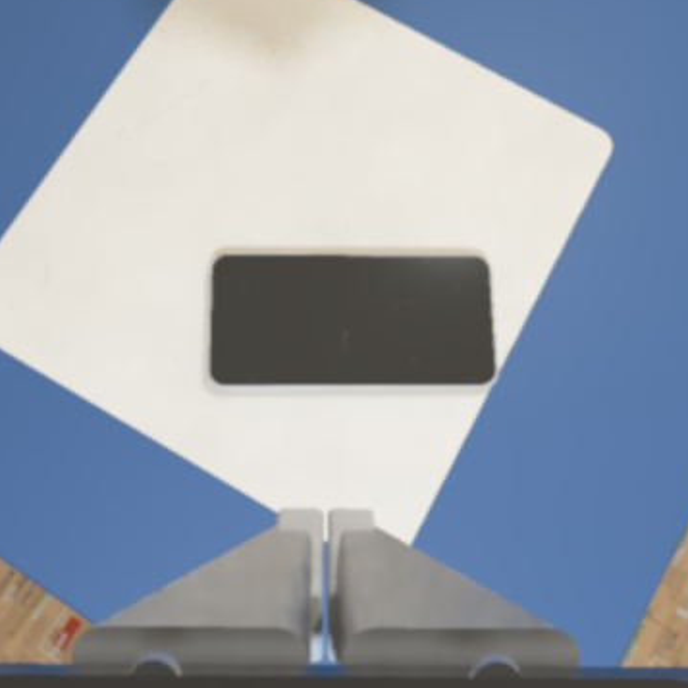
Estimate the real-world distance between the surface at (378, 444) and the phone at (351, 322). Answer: Close to 7cm.
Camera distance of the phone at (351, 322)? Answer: The phone at (351, 322) sits about 41cm away.
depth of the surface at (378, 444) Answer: Approximately 41cm.
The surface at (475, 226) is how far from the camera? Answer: 43cm from the camera.
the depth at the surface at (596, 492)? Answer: About 41cm from the camera.
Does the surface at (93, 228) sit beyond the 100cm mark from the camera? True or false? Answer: False.
